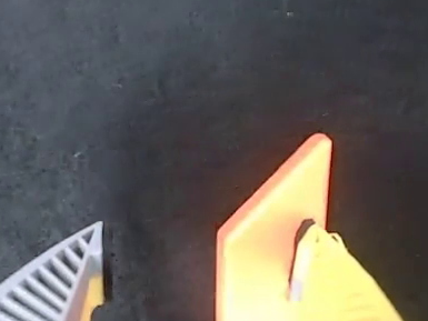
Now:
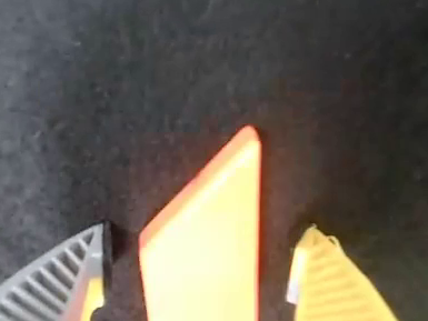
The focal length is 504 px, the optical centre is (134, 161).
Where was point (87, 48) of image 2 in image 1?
[127, 90]
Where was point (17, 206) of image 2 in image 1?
[49, 219]
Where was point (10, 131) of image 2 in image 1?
[56, 152]
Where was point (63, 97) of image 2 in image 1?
[103, 128]
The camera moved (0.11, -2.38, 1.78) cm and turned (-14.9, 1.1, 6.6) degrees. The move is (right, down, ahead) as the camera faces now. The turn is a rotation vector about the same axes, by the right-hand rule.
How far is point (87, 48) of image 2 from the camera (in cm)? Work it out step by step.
Match in image 1: (127, 90)
Lens distortion: small
Without the rotation = (127, 90) rotated by (14.9, -1.1, -6.6) degrees = (100, -50)
Disparity in y = -50 - 48 = -98 px
Pixels from centre = -50 - 161 = -211 px
Depth = (focal length × move down - pixels from centre × move ahead) / disparity = (504 × (-2.38) - (-211) × 1.78) / (-98) = (-1199.52 - (-375.58)) / (-98) = -823.94 / (-98) = 8.4 cm
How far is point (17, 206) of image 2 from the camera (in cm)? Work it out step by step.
Match in image 1: (49, 219)
Lens distortion: small
Without the rotation = (49, 219) rotated by (14.9, -1.1, -6.6) degrees = (39, 97)
Disparity in y = 97 - 206 = -109 px
Pixels from centre = 97 - 161 = -64 px
Depth = (focal length × move down - pixels from centre × move ahead) / disparity = (504 × (-2.38) - (-64) × 1.78) / (-109) = (-1199.52 - (-113.92)) / (-109) = -1085.6 / (-109) = 10.0 cm
